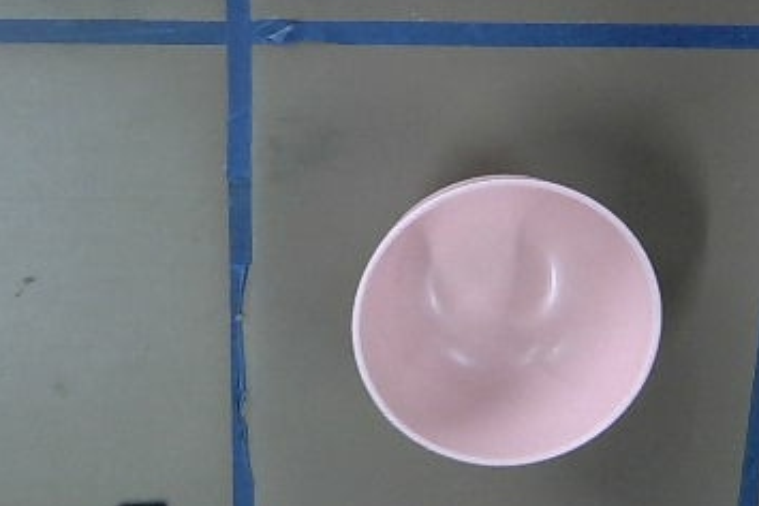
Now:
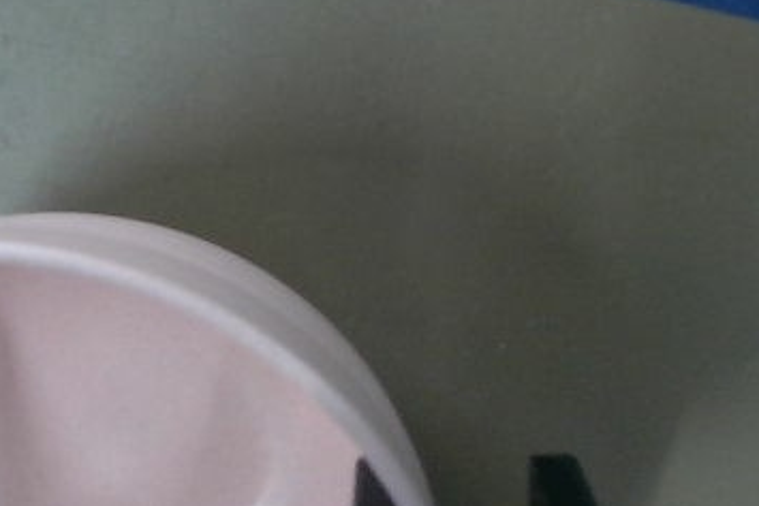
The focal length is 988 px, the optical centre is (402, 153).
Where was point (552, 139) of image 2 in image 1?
[639, 111]
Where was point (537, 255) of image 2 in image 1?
[642, 158]
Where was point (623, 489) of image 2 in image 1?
[697, 250]
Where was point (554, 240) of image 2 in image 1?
[648, 151]
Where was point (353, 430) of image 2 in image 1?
[612, 217]
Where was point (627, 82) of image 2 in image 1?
[663, 82]
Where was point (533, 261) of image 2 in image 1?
[641, 161]
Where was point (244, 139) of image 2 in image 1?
[517, 139]
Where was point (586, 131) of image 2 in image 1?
[651, 104]
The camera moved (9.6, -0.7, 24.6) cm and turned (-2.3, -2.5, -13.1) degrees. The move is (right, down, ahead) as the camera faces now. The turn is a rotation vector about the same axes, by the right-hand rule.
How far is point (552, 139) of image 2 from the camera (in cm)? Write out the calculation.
Same point in image 1: (639, 111)
Lens distortion: small
Without the rotation = (639, 111) rotated by (2.3, 2.5, 13.1) degrees = (693, 131)
Parallax in x = 693 - 552 = 141 px
Pixels from centre = 693 - 402 = 291 px
Depth = (focal length * move right - pixels from centre * move ahead) / parallax = (988 * 9.6 - 291 * 24.6) / 141 = (9484.8 - 7158.6) / 141 = 2326.2 / 141 = 16.5 cm
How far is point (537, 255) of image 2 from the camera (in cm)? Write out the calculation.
Same point in image 1: (642, 158)
Lens distortion: small
Without the rotation = (642, 158) rotated by (2.3, 2.5, 13.1) degrees = (685, 178)
Parallax in x = 685 - 537 = 148 px
Pixels from centre = 685 - 402 = 283 px
Depth = (focal length * move right - pixels from centre * move ahead) / parallax = (988 * 9.6 - 283 * 24.6) / 148 = (9484.8 - 6961.8) / 148 = 2523 / 148 = 17.0 cm
